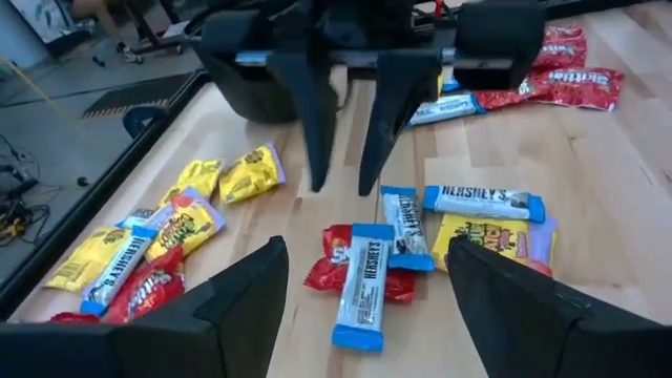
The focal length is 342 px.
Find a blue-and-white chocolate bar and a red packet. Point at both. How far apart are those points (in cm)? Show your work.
Blue-and-white chocolate bar: at (359, 283), depth ≈ 24.2 cm
Red packet: at (338, 276), depth ≈ 25.9 cm
Difference in the image plane ≈ 1.5 cm
Depth difference = 25.9 − 24.2 = 1.7 cm
Distance = √(difference in the image plane² + depth difference²) = √(1.5² + 1.7²) = 2.3 cm
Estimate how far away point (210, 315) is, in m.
0.060
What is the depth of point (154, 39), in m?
3.758
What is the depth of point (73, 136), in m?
2.832
